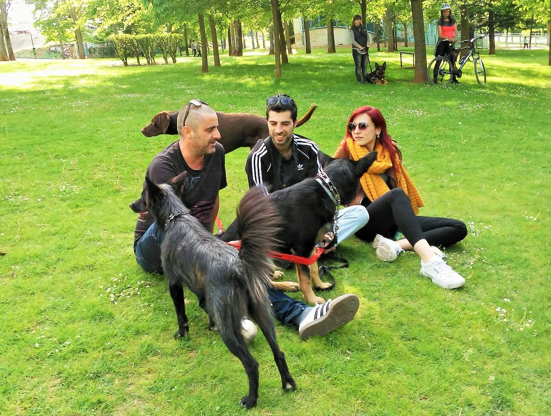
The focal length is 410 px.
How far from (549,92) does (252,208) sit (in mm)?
15673

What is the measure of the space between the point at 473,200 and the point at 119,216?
5.32 m

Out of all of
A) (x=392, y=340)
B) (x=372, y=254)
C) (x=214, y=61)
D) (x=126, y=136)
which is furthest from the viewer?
(x=214, y=61)

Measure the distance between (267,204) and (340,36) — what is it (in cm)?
4629

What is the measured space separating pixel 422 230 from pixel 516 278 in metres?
1.05

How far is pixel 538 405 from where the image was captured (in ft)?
8.82

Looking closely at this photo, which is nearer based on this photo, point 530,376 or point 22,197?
point 530,376

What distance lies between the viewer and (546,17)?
63.6 feet

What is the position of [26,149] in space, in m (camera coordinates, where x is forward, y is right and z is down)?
(8.71, -5.29, -1.25)

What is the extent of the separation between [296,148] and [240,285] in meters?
2.07

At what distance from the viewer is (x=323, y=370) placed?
3.07m

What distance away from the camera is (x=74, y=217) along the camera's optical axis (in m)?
5.96

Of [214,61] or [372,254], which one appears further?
[214,61]

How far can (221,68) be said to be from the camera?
21.6m

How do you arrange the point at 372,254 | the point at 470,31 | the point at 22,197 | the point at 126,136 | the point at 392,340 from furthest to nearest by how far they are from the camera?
the point at 470,31 → the point at 126,136 → the point at 22,197 → the point at 372,254 → the point at 392,340

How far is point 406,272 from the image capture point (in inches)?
174

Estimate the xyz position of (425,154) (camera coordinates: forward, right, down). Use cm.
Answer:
(853, 312, -112)

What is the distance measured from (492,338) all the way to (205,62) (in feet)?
64.4

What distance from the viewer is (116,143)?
9180 millimetres

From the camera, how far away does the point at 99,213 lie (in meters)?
6.09

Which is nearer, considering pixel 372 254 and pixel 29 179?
pixel 372 254

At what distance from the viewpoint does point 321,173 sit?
360 centimetres

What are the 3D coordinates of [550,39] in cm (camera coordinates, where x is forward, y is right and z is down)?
(2316, 1549, -950)
